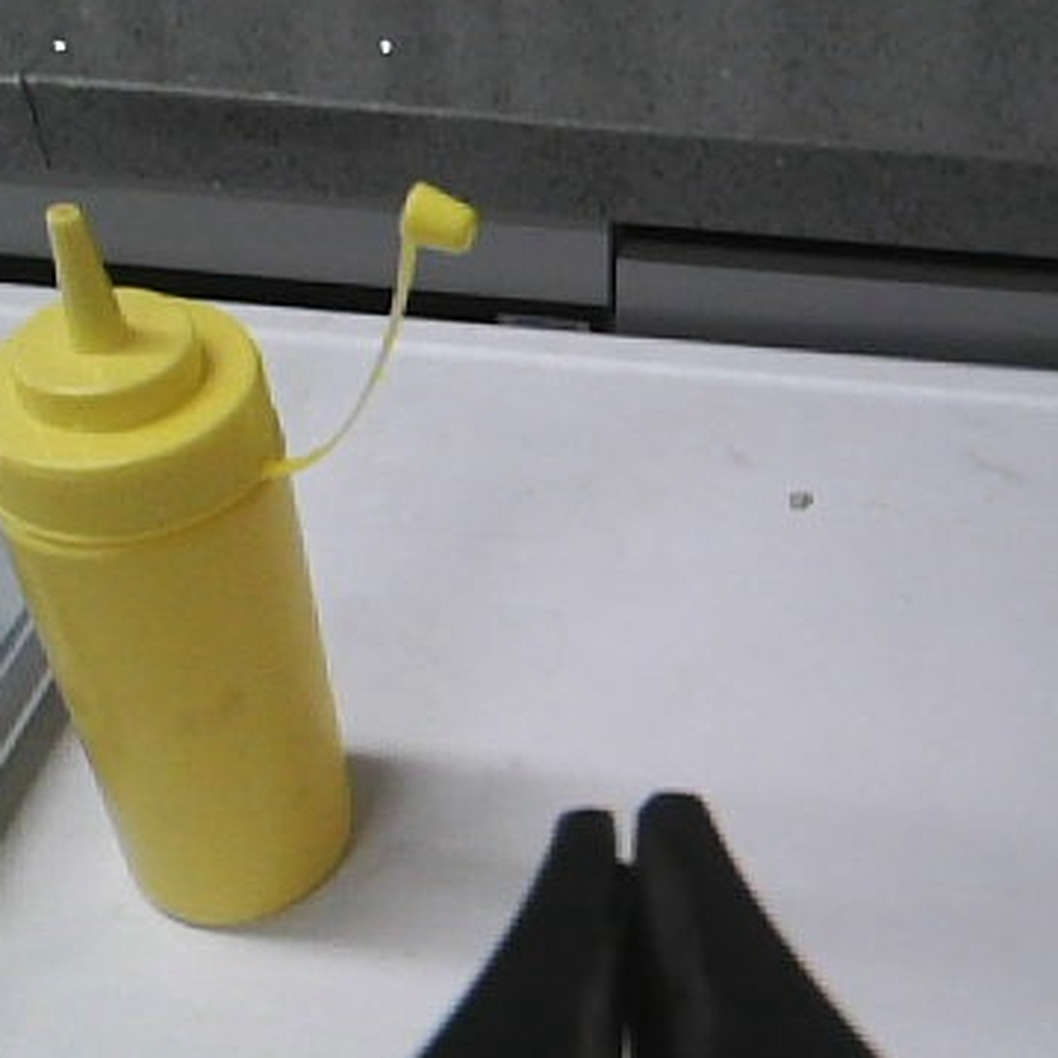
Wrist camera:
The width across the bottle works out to 2.3 inches.
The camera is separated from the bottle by 11.2 inches.
